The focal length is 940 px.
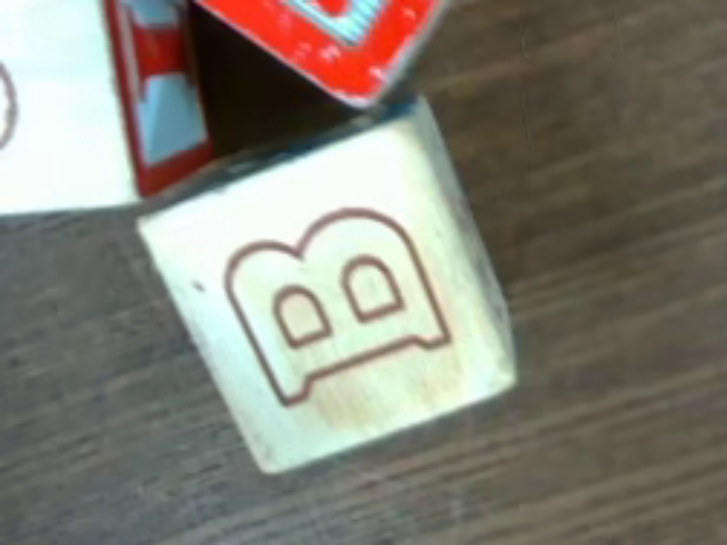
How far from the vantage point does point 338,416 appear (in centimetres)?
9.8

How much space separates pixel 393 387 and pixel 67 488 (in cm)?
6.3

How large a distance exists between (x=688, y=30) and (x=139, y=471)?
3.73 inches

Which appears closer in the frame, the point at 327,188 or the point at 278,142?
the point at 327,188

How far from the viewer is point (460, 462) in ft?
0.43

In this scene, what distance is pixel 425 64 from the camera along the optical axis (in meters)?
0.12

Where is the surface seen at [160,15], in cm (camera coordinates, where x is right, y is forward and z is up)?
(-2.1, 10.6, 2.7)

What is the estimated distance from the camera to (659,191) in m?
0.12

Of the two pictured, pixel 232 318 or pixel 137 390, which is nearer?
pixel 232 318

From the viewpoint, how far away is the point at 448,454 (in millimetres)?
131

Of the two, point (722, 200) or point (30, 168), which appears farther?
point (722, 200)

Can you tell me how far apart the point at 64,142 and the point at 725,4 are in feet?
0.25

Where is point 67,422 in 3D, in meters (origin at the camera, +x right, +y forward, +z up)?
(-0.040, 0.135, -0.021)

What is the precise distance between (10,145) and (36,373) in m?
0.05

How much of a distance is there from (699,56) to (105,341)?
0.09 m

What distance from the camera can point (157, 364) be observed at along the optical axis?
132 mm

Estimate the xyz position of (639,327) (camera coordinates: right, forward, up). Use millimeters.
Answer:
(37, 123, -7)

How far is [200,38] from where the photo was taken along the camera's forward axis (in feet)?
0.39

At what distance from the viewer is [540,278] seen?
0.12m

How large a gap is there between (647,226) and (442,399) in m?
0.04

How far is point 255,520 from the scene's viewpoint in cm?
13.6
